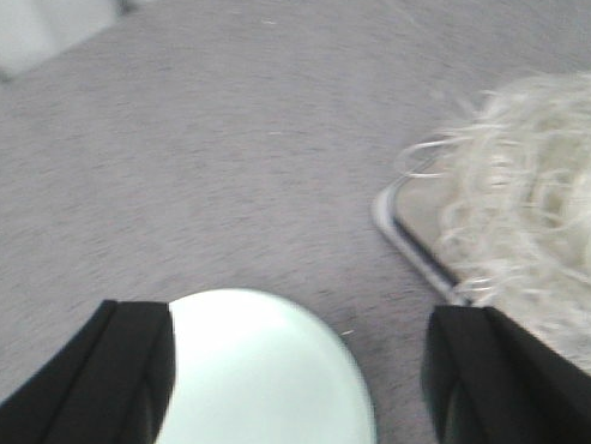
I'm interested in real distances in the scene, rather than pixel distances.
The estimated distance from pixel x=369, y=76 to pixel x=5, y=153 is 12.6 inches.
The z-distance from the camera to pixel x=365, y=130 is 18.5 inches.
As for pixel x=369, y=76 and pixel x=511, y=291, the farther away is pixel x=369, y=76.
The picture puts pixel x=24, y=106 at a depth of 20.9 inches.
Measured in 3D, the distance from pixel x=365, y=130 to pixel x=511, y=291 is 7.6 inches.
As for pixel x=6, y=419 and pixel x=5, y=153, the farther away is pixel x=5, y=153.
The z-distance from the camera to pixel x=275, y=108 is 19.4 inches.
